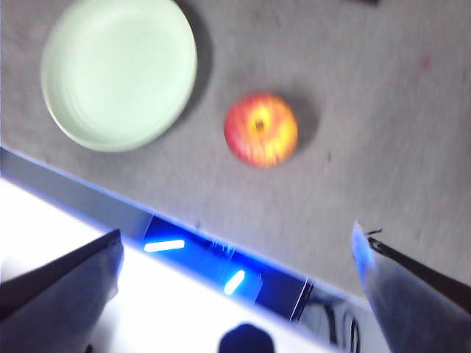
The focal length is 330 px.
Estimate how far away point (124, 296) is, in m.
0.385
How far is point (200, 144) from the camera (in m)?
0.381
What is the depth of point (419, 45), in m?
0.332
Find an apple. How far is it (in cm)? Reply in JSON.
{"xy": [260, 125], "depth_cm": 30.5}
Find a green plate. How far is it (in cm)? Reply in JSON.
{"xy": [118, 69], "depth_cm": 40.7}
